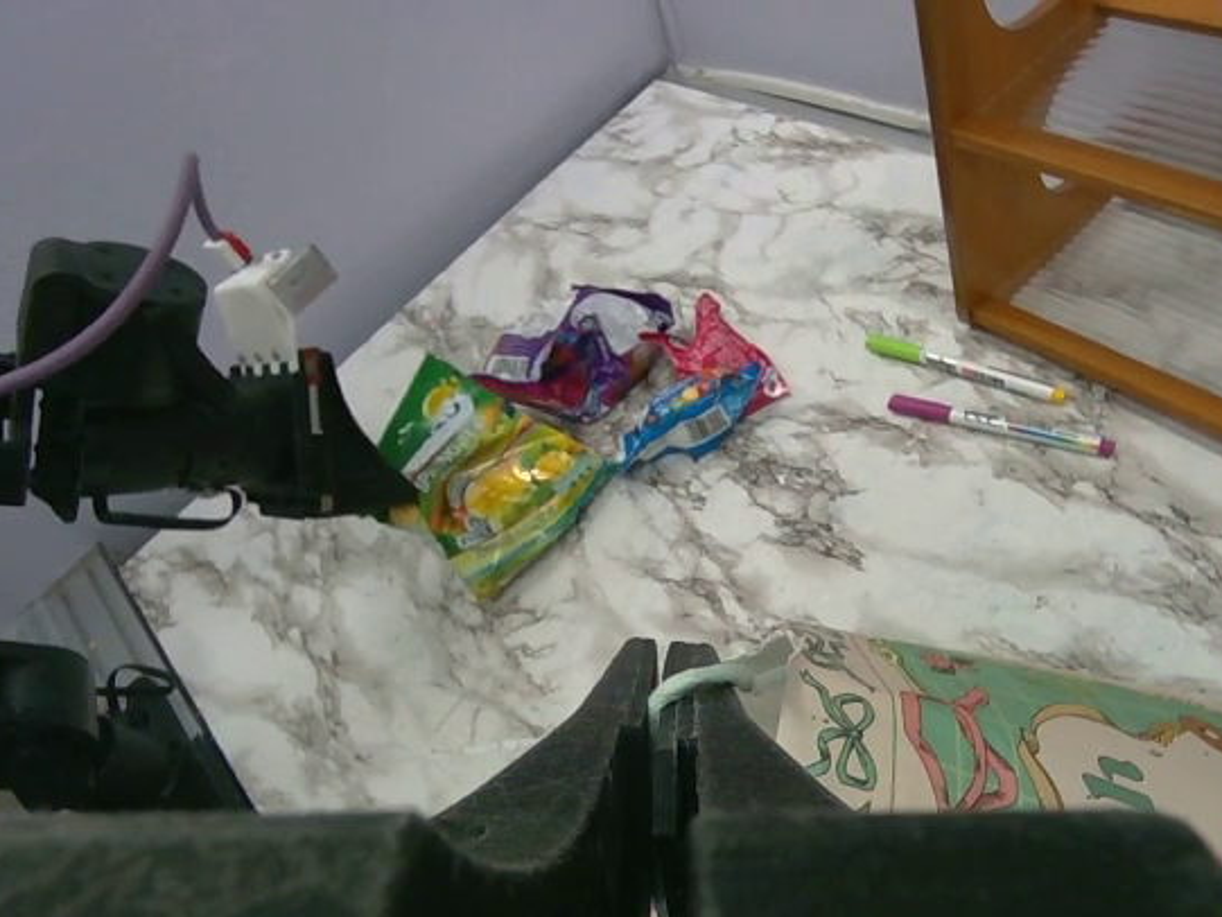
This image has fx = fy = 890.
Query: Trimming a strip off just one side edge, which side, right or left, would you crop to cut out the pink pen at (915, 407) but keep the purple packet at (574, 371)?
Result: right
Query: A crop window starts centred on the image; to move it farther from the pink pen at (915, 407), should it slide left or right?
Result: left
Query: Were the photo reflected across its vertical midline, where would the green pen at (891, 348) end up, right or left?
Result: left
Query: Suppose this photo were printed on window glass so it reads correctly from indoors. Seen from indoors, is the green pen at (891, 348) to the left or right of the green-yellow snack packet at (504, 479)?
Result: right
